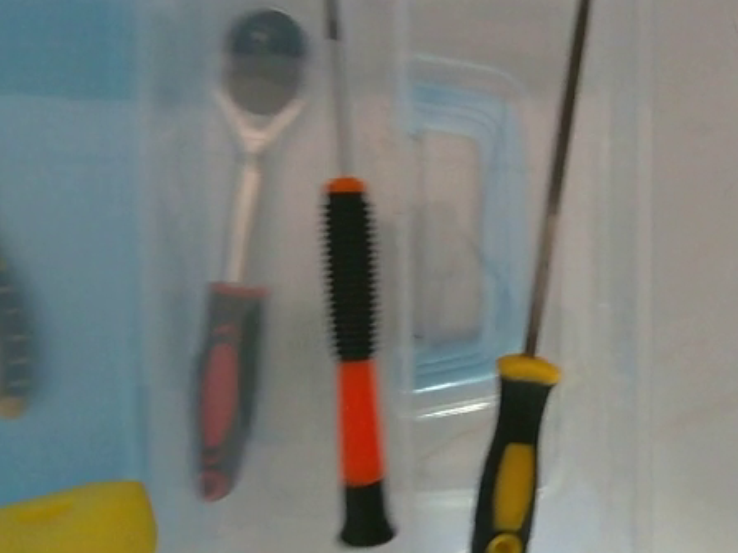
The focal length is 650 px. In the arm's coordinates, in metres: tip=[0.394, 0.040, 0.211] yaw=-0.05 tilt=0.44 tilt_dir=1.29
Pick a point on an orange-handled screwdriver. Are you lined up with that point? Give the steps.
Orange-handled screwdriver: at (349, 222)
Where the gripper would land: (426, 342)
Error right in the image ≈ -0.024 m
Error up in the image ≈ 0.046 m
Image right, in the arm's axes = (cos(yaw), sin(yaw)) = (cos(-0.05), sin(-0.05)) = (0.999, -0.050)
Image up, in the arm's axes = (-sin(yaw), cos(yaw)) = (0.050, 0.999)
Move = error right × image right + error up × image up = -0.024 × (0.999, -0.050) + 0.046 × (0.050, 0.999) = (-0.022, 0.047) m
Goal = tip + move = (0.394, 0.040) + (-0.022, 0.047) = (0.372, 0.087) m
Distance to move = √((-0.022)² + 0.047²) = 0.052 m
Lined up (within 0.02 m)? 0.052 ≥ 0.02, so no
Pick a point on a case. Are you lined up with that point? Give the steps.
Case: at (93, 4)
Where the gripper would land: (426, 342)
Error right in the image ≈ -0.137 m
Error up in the image ≈ 0.140 m
Image right, in the arm's axes = (cos(yaw), sin(yaw)) = (cos(-0.05), sin(-0.05)) = (0.999, -0.050)
Image up, in the arm's axes = (-sin(yaw), cos(yaw)) = (0.050, 0.999)
Move = error right × image right + error up × image up = -0.137 × (0.999, -0.050) + 0.140 × (0.050, 0.999) = (-0.130, 0.147) m
Goal = tip + move = (0.394, 0.040) + (-0.130, 0.147) = (0.264, 0.187) m
Distance to move = √((-0.130)² + 0.147²) = 0.196 m
Lined up (within 0.02 m)? 0.196 ≥ 0.02, so no
